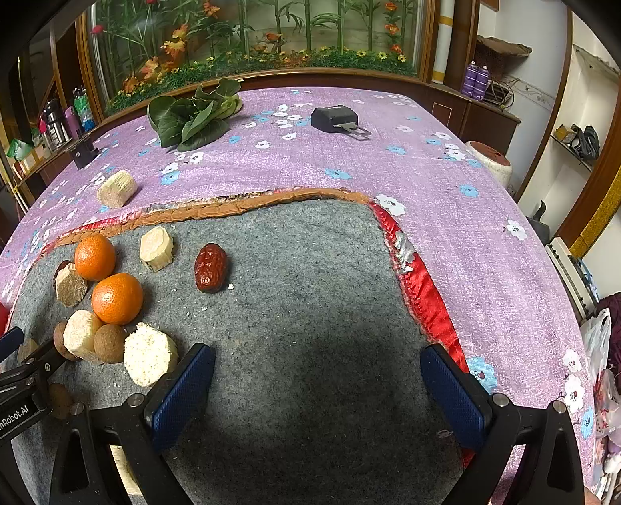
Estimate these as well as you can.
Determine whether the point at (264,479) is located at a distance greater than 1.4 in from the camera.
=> yes
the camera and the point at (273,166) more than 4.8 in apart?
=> yes
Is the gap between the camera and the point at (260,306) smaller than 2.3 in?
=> no
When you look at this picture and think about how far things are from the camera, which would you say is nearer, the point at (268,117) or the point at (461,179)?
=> The point at (461,179).
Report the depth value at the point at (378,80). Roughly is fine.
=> Roughly 39 in.
